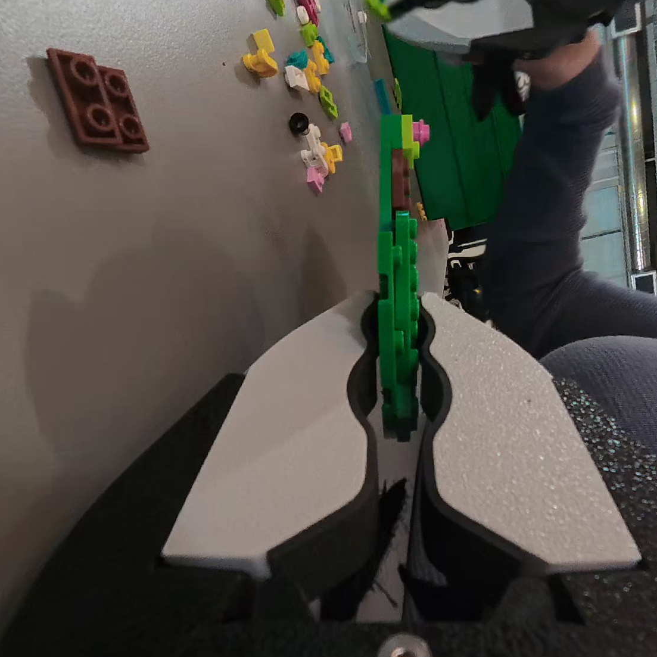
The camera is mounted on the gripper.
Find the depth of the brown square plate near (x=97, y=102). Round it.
~10 cm
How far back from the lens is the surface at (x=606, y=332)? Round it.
~40 cm
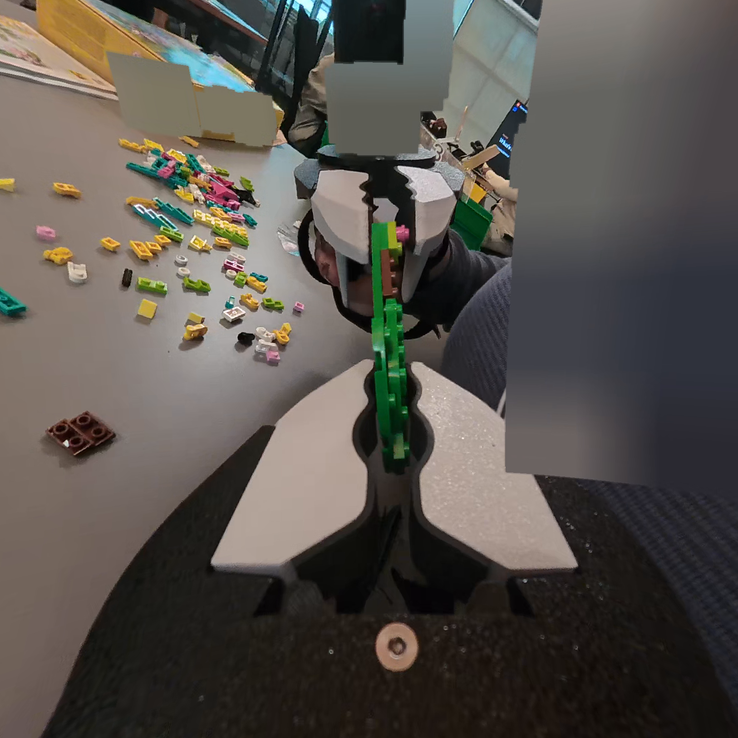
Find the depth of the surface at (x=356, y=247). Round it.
~15 cm
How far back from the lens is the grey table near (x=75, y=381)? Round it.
~18 cm
